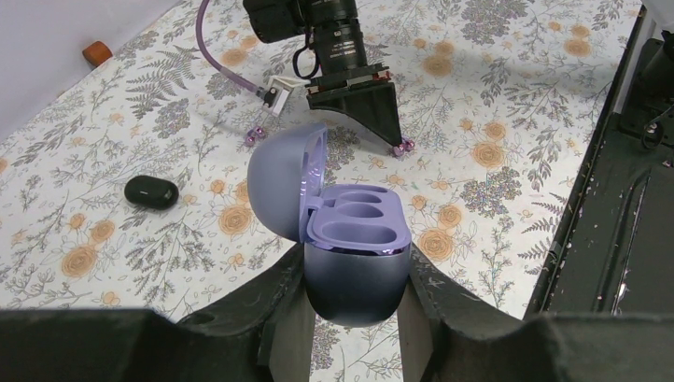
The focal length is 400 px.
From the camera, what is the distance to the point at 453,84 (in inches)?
22.59

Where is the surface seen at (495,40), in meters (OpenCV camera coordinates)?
(0.249, -0.236, 0.615)

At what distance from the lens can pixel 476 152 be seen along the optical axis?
0.510 m

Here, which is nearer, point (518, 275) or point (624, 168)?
point (518, 275)

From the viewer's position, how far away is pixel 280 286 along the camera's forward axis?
95 millimetres

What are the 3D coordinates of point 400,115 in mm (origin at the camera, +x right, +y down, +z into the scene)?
(89, -104, 551)

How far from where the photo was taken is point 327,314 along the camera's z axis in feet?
0.332

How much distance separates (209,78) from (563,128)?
0.512 m

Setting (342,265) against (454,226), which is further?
(454,226)

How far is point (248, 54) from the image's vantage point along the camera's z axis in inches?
25.24

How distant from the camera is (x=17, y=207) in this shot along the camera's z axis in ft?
1.726

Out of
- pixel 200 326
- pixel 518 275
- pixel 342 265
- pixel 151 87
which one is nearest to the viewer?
pixel 200 326

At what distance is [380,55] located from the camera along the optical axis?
617 mm

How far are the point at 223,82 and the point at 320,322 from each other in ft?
1.276

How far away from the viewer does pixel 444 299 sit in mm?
85

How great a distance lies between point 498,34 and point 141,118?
1.825 feet

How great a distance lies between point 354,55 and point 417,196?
0.593 ft

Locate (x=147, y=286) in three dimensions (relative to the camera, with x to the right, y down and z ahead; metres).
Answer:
(-0.210, 0.106, 0.456)

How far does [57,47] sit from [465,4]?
64.0 centimetres

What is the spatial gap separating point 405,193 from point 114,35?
1.815ft

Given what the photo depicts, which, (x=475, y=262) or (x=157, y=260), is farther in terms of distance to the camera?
(x=157, y=260)

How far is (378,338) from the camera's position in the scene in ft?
1.322

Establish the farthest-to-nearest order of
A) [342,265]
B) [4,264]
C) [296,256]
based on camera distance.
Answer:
1. [4,264]
2. [296,256]
3. [342,265]
